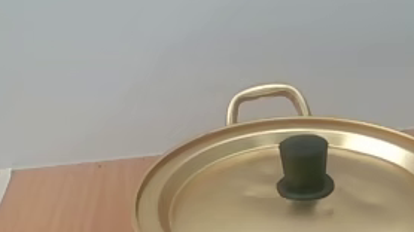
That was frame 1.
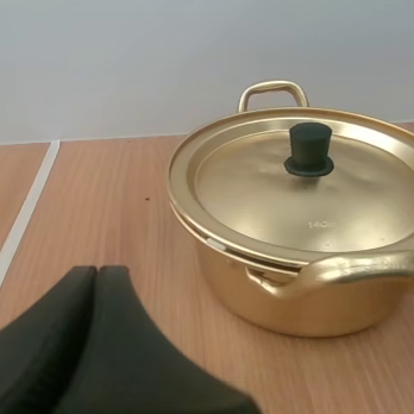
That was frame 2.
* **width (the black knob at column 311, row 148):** 2.1cm
